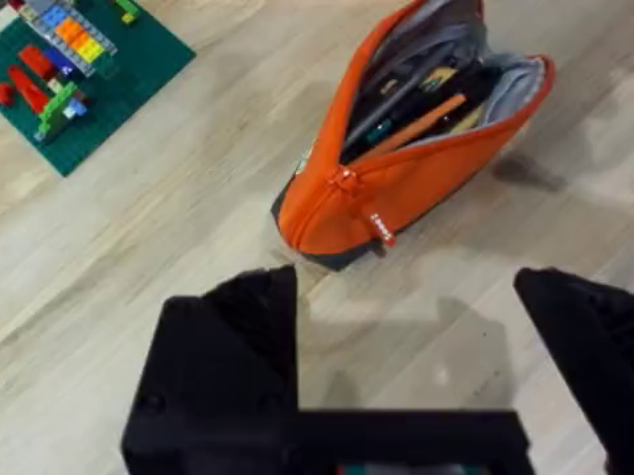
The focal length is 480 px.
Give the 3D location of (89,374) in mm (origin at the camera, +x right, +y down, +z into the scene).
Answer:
(-178, 107, 368)

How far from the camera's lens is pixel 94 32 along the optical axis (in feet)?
1.21

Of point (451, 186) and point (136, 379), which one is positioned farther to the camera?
point (136, 379)

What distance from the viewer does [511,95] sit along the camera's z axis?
0.36 metres

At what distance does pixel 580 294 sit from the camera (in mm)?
175

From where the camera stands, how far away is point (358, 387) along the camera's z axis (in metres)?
0.36

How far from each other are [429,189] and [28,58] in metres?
0.36

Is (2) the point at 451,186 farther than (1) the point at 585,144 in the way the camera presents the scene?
No

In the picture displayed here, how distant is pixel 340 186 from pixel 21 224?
0.28 m

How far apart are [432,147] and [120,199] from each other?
0.853 ft

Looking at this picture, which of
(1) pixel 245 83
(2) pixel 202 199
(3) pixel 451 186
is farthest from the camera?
(1) pixel 245 83

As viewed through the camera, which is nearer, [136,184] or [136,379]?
[136,379]

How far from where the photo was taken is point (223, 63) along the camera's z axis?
434 millimetres

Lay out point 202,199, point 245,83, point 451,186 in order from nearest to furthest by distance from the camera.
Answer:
point 451,186 < point 202,199 < point 245,83

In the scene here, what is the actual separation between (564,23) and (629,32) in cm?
5.4

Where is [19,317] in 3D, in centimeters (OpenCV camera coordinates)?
(-24.2, 6.5, 38.1)

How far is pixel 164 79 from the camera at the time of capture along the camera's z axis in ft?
1.41

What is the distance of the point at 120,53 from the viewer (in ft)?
1.43

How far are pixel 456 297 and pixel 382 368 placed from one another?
0.08 m

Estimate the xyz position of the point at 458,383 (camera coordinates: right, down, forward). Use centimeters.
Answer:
(10.5, 10.8, 35.9)

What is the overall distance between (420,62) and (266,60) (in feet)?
0.45

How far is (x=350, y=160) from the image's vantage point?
365 millimetres

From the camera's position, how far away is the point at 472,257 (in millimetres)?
383
